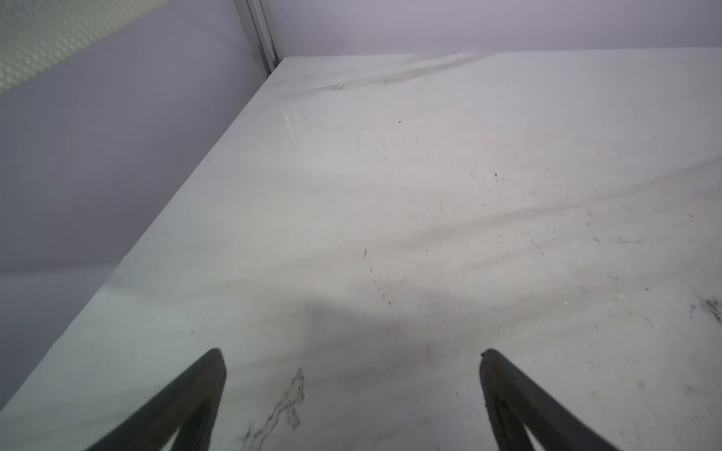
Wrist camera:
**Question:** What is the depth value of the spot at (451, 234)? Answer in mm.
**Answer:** approx. 195 millimeters

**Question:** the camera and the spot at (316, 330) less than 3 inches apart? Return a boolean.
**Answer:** false

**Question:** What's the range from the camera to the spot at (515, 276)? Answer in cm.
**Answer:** approx. 17 centimeters

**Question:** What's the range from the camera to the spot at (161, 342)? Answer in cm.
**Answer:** approx. 18 centimeters

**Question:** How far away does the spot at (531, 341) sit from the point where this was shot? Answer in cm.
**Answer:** approx. 15 centimeters

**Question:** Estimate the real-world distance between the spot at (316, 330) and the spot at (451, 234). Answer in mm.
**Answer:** approx. 119 millimeters

